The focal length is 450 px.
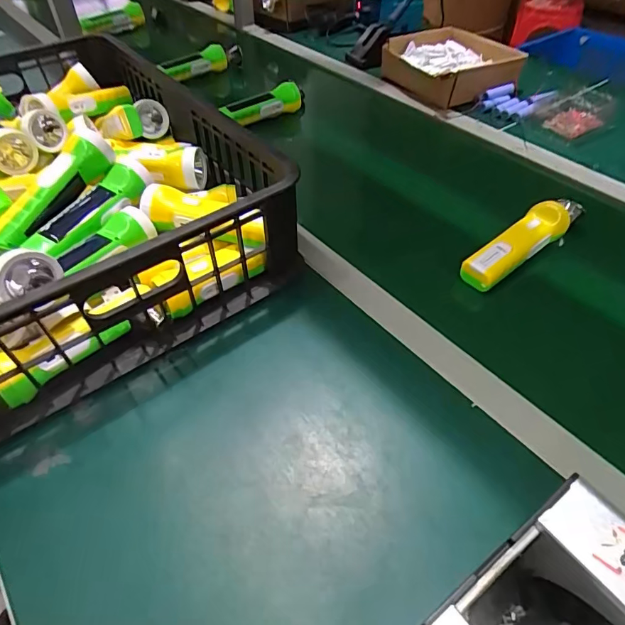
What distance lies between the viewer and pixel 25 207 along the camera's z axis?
0.484 meters

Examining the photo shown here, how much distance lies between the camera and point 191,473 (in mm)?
396

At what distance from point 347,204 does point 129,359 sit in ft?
1.615

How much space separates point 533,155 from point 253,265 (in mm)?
578

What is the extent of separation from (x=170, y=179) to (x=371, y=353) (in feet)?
1.115

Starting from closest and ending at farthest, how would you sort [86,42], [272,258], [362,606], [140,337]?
[362,606]
[140,337]
[272,258]
[86,42]

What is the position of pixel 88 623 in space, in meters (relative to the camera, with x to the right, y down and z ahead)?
(-0.167, 0.232, 0.336)

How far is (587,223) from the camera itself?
627 mm

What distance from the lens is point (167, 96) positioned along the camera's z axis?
0.642m

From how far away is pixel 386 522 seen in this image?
36.5 cm

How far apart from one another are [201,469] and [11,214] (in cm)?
34.0

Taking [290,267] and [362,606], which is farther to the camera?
[290,267]

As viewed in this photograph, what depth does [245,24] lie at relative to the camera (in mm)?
1408

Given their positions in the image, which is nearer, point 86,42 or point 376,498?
point 376,498

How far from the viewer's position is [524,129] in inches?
32.58

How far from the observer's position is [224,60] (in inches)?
40.66

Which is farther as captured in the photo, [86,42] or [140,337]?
[86,42]

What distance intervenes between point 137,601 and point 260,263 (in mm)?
332

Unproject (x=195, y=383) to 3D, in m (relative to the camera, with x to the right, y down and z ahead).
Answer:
(-0.118, 0.072, 0.456)

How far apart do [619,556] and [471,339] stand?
430mm

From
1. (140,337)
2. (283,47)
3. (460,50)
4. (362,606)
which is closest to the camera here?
(362,606)

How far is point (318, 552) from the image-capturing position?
0.352 meters

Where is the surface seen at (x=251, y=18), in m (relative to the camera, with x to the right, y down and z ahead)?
(-0.183, -0.887, 1.359)
